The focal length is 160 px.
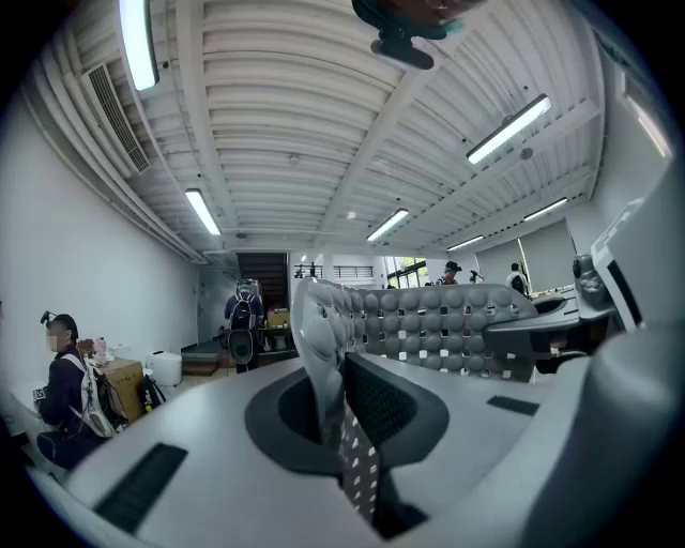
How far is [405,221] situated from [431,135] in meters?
2.21

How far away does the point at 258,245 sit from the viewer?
3496 mm

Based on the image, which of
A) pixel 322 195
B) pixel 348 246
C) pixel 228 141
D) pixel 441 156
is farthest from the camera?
pixel 348 246

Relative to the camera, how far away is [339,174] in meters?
2.02

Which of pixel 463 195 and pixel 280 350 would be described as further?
pixel 280 350

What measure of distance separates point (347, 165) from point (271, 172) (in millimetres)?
979

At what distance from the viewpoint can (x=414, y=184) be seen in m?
2.29

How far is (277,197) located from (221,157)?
1024mm

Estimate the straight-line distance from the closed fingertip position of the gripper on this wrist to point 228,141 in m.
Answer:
2.14

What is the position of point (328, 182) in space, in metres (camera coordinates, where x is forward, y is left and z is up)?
(2.148, 0.194, 1.298)

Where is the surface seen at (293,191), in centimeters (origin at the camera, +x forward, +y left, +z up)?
(221.5, 71.1, 121.8)

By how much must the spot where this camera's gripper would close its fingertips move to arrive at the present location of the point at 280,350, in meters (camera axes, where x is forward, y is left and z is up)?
(3.073, 1.315, -1.629)

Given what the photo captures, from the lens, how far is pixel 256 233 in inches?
130.44

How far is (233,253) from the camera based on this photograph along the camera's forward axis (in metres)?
3.57

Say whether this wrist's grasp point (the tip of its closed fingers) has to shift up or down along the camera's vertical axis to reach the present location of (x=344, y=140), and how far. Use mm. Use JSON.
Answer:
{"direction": "up", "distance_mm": 1506}

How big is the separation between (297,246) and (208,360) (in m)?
3.22

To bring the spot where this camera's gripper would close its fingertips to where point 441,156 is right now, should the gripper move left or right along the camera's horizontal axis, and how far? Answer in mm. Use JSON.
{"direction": "right", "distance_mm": 1338}

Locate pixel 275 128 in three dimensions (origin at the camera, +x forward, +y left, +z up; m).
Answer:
(1.218, 0.649, 1.418)

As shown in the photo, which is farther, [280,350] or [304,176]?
[280,350]

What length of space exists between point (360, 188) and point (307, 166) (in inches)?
35.43

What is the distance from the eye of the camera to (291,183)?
205.3cm

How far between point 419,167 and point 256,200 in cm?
247.8

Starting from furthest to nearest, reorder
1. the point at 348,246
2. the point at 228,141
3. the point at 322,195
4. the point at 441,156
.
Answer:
1. the point at 348,246
2. the point at 322,195
3. the point at 441,156
4. the point at 228,141

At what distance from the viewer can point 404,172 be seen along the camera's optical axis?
2031 millimetres

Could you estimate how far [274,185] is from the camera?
202.8 centimetres

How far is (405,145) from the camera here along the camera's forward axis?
1567mm

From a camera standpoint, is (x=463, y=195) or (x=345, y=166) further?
(x=463, y=195)
